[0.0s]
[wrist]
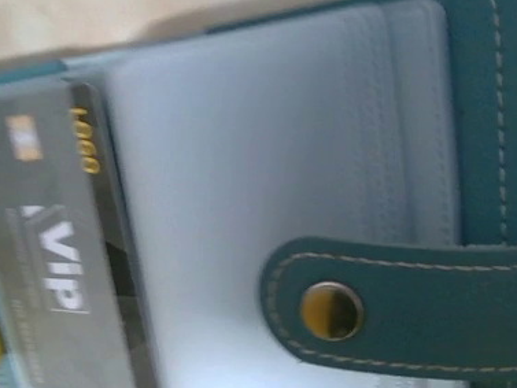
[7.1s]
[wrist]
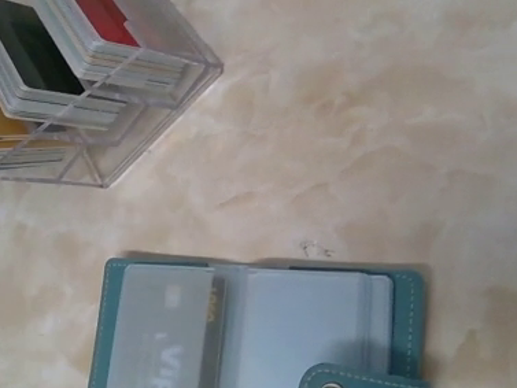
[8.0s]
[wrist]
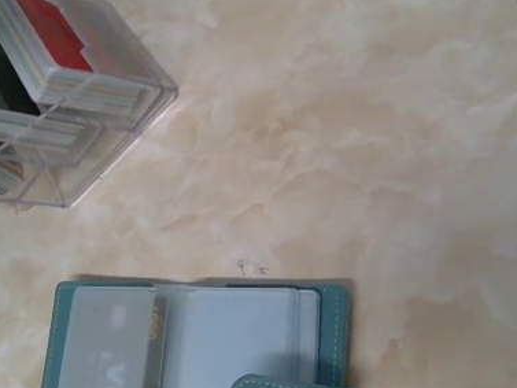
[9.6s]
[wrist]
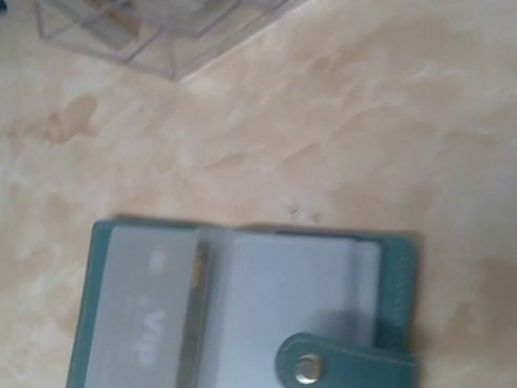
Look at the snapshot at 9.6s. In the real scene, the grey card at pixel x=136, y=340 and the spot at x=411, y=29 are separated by 178 millimetres, point to point.
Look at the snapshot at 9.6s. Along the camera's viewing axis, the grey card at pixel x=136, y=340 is 240 millimetres out.
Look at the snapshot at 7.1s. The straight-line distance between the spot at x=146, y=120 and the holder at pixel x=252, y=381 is 158 millimetres.
